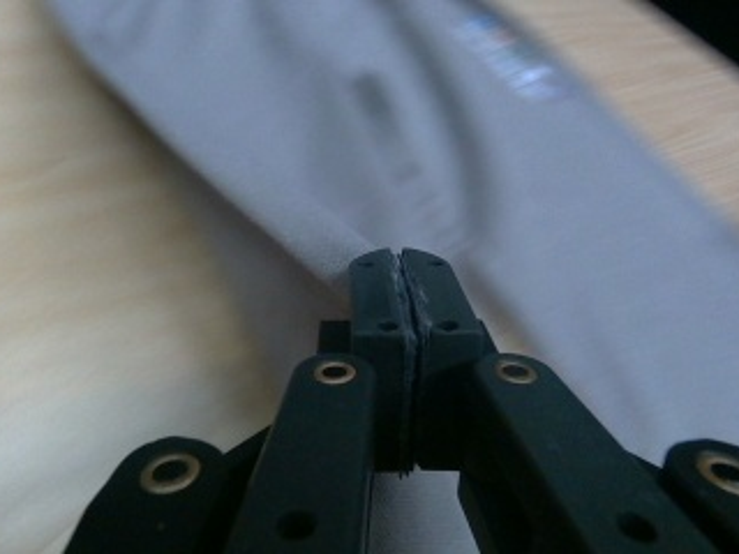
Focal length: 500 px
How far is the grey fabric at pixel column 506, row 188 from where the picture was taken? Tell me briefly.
About 28.3cm.

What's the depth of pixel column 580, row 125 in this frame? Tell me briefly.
About 34.8cm from the camera.

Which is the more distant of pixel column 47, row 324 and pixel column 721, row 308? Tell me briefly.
Farther: pixel column 721, row 308

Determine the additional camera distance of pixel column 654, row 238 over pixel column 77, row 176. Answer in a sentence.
Depth difference is 7.6cm.

